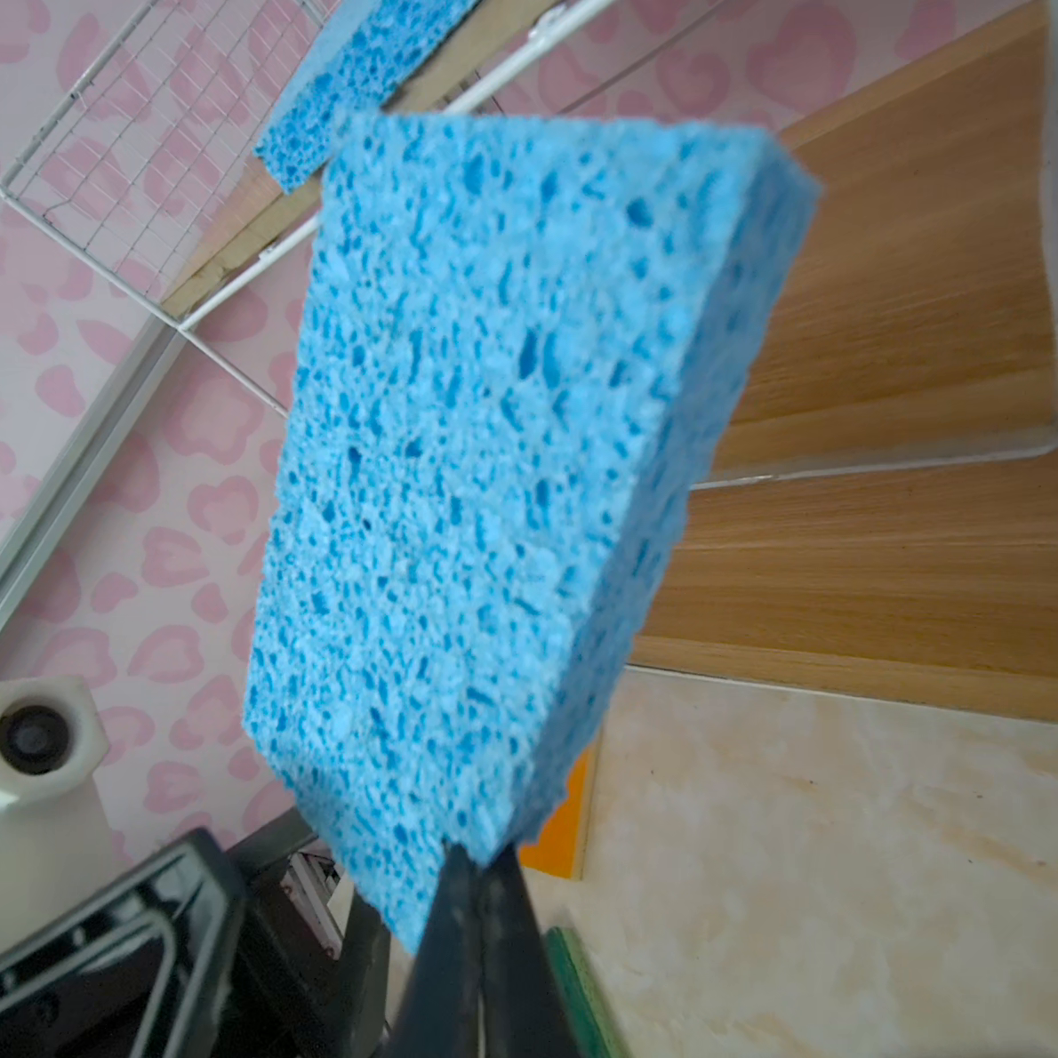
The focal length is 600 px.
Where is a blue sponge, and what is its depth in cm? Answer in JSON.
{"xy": [549, 268], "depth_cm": 7.1}
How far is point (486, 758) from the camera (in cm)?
8.3
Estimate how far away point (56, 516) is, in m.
0.464
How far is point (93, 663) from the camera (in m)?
0.538
